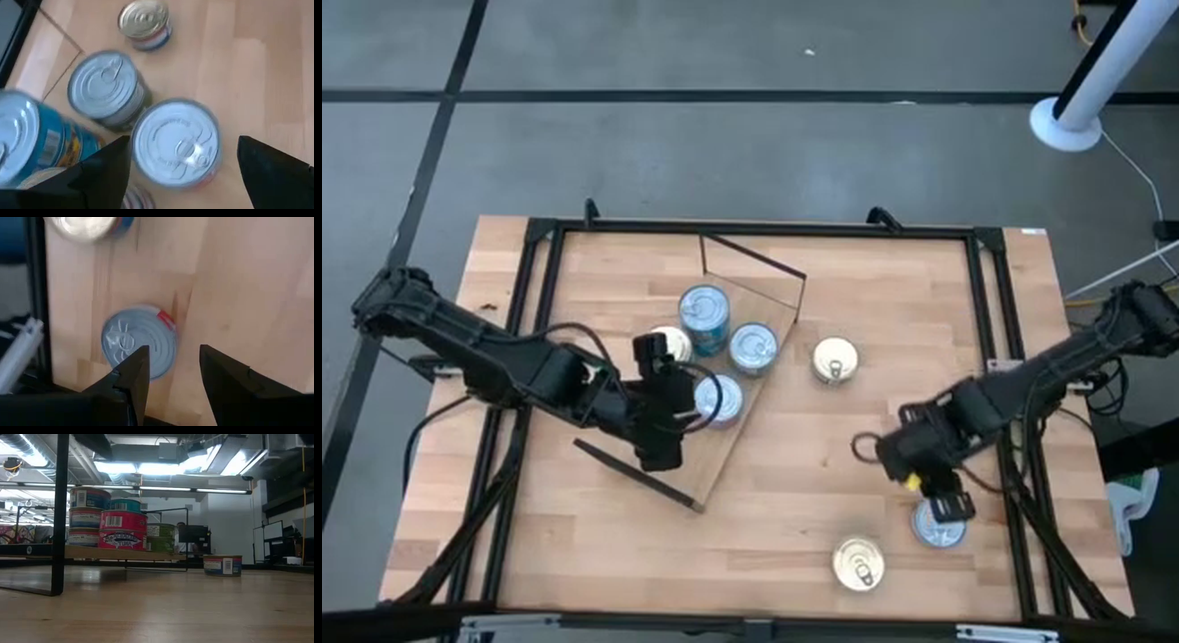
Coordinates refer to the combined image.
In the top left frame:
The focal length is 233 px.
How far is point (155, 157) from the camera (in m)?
0.20
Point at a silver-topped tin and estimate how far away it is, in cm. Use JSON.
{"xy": [176, 145], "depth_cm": 19.7}
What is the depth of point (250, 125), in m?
0.31
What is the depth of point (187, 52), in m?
0.38
